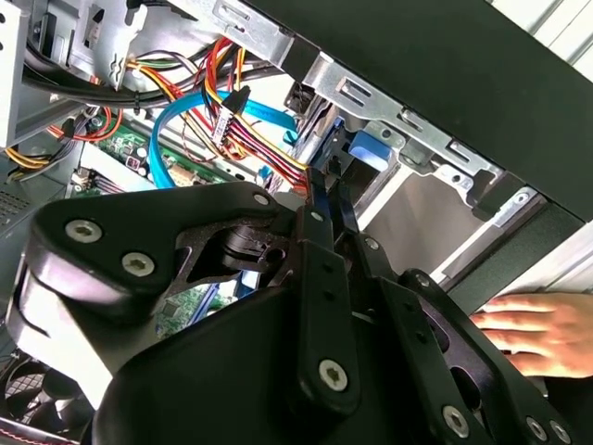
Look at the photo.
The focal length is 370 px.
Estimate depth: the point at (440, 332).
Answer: Approx. 10.7 cm.
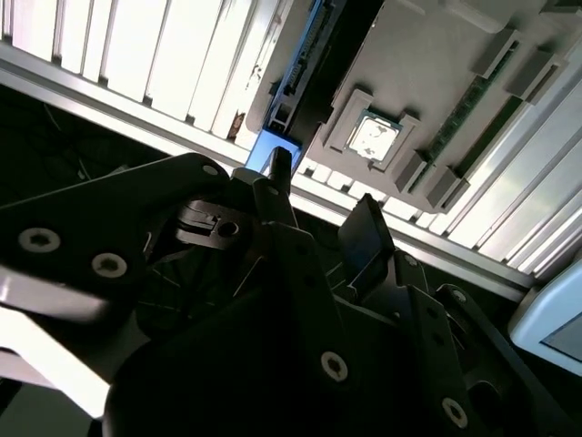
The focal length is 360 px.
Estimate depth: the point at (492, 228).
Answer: Approx. 36.9 cm.
